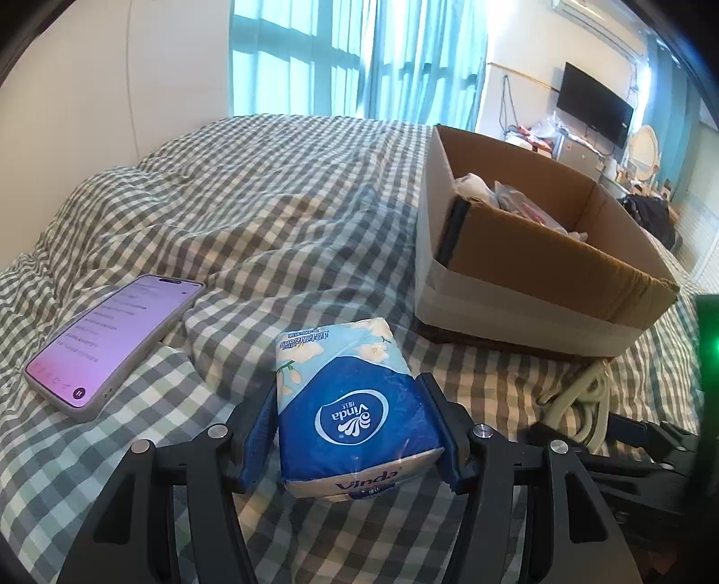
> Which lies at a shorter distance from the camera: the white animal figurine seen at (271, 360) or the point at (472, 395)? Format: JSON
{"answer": null}
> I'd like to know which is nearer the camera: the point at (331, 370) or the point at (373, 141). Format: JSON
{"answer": "point at (331, 370)"}
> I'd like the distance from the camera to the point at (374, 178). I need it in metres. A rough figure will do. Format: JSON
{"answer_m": 0.31}
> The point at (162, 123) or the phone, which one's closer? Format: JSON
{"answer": "phone"}
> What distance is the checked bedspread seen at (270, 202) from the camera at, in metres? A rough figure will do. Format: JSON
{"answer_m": 0.26}
